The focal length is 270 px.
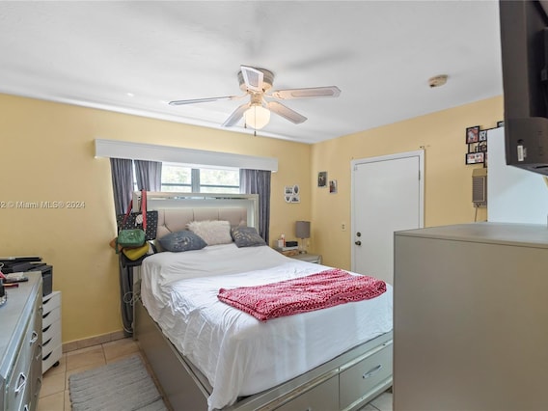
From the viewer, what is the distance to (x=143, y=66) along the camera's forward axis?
2047 mm

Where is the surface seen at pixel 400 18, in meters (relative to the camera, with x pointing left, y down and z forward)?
(-0.71, -1.05, 1.56)

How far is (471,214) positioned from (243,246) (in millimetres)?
2465

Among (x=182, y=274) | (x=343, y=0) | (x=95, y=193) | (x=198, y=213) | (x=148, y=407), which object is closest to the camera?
(x=343, y=0)

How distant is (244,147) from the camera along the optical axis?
13.0ft

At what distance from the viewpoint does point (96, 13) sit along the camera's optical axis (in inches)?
58.9

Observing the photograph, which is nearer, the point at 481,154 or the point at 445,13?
the point at 445,13

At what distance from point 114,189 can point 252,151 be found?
74.3 inches

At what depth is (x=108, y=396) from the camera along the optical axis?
83.7 inches

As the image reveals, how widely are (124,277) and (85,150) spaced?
4.66ft

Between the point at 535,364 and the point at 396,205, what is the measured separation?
9.94 ft

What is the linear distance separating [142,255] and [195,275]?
81 cm

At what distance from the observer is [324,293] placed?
6.35 ft

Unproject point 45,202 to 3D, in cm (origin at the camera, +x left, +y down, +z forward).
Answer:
(227, -3, 270)

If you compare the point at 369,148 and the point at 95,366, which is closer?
the point at 95,366

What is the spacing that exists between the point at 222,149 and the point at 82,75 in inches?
70.9

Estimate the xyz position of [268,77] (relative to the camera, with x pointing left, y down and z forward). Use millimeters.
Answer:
(43, -994, 2141)

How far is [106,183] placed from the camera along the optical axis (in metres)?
3.00

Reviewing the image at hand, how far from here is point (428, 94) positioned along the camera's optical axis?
259 centimetres

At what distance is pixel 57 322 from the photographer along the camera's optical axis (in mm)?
2532

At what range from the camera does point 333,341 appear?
5.92 ft

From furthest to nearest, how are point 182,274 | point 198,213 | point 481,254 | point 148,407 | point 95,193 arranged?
1. point 198,213
2. point 95,193
3. point 182,274
4. point 148,407
5. point 481,254

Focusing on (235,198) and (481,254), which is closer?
(481,254)
